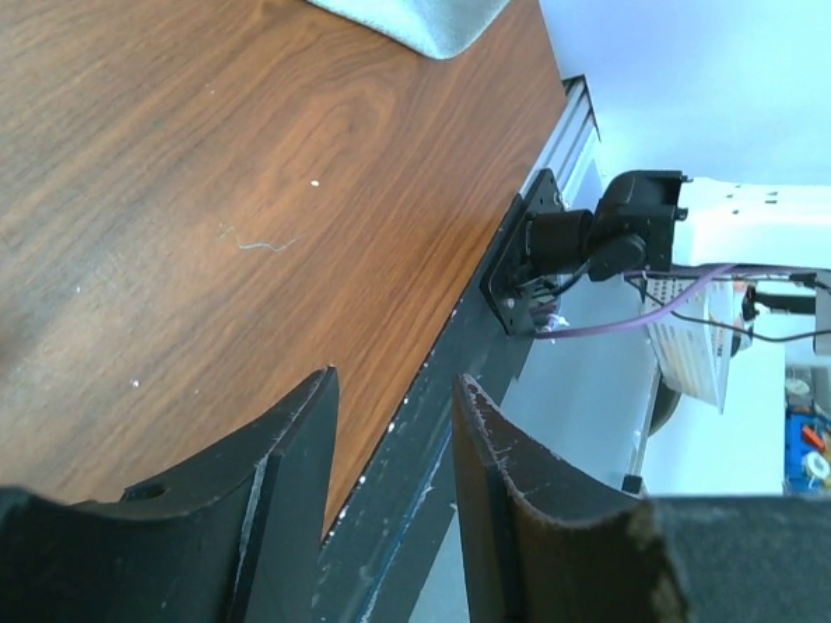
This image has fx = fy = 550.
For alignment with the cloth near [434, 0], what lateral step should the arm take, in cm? Right by 1.9 centimeters.
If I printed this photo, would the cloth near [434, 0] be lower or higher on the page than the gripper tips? Higher.
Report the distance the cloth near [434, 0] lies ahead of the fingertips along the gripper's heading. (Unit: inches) 13.5 inches.
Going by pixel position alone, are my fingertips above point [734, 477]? Yes.
